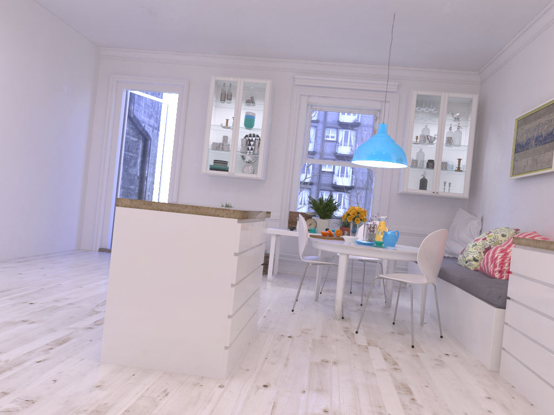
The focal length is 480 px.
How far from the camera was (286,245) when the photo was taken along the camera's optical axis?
6.63m

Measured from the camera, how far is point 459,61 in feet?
19.7

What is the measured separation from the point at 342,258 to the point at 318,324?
0.59 meters

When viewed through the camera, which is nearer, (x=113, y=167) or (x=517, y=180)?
(x=517, y=180)

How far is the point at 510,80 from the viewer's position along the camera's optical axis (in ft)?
17.2

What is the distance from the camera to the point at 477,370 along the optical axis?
2.95 meters

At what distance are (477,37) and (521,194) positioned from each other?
1.81 meters

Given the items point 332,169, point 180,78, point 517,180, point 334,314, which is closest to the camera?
point 334,314

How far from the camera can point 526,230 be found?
4.45m

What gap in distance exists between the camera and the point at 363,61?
6.36m

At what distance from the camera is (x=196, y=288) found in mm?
2394

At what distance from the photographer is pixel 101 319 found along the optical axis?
10.7ft

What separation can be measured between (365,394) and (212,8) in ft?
14.0

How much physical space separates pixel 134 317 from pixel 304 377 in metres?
0.93

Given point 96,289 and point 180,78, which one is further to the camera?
point 180,78

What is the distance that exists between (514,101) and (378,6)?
1786mm

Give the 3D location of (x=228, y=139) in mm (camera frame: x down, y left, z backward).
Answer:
(-904, 639, -6334)

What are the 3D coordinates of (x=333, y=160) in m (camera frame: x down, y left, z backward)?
(-0.66, -0.79, -6.72)

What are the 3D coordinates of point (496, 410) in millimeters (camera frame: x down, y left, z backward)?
(985, -1064, -2327)

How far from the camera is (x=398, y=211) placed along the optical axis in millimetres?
6472

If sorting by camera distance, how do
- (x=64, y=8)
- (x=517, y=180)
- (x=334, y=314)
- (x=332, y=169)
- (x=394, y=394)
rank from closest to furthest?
(x=394, y=394), (x=334, y=314), (x=517, y=180), (x=64, y=8), (x=332, y=169)

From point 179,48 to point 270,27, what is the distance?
1.70 meters

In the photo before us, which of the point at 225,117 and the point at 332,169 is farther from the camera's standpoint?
the point at 332,169
